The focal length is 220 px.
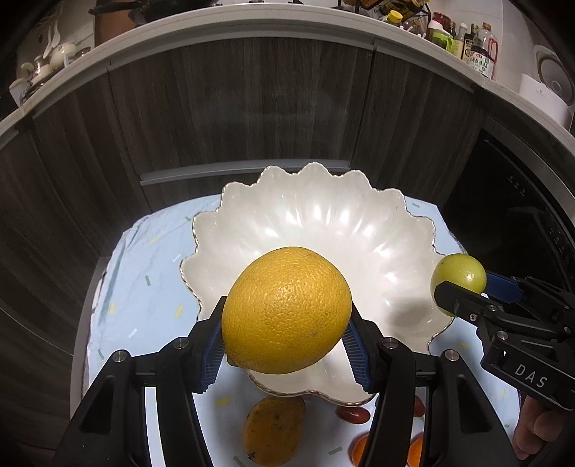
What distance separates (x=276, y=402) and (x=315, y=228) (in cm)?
22.3

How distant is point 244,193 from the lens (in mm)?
270

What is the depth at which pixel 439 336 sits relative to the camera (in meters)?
0.208

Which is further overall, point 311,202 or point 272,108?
point 272,108

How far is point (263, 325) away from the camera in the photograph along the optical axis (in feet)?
0.240

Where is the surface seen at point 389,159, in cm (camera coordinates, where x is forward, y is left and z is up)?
(54.7, -29.7, 24.1)

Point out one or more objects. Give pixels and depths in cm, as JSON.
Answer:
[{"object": "pale blue cloth", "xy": [151, 259], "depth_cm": 26.2}, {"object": "white bowl", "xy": [323, 223], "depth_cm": 30.7}, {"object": "duller yellow-orange fruit", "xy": [274, 429], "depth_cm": 13.1}, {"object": "large yellow citrus fruit", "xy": [286, 310], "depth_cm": 7.4}]

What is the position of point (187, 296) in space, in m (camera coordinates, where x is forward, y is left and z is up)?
(0.235, 0.113, -0.061)

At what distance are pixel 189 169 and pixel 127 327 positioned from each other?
1.416 ft

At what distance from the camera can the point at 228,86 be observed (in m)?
0.366

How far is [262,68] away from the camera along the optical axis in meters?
0.345

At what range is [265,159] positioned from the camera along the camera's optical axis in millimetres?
524

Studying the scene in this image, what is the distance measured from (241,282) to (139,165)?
1.884ft

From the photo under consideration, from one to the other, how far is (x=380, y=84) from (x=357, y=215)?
0.359m

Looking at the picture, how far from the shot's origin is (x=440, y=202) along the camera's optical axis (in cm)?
65.2

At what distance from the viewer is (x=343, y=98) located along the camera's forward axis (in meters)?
0.411

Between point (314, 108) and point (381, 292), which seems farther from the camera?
point (314, 108)

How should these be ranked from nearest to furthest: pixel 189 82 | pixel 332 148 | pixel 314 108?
1. pixel 189 82
2. pixel 314 108
3. pixel 332 148
